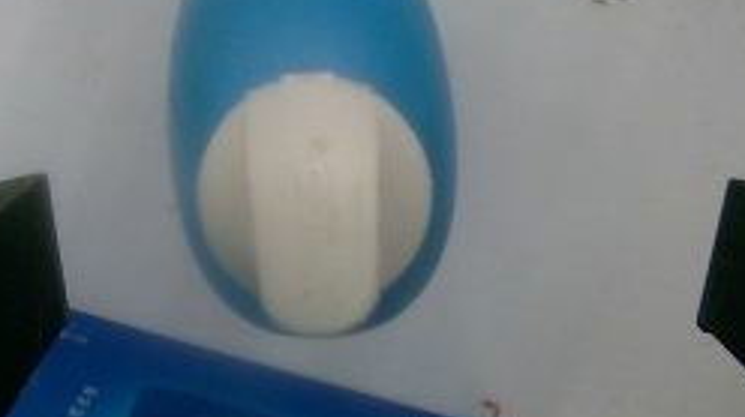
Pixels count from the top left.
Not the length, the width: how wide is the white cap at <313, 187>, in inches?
1.3

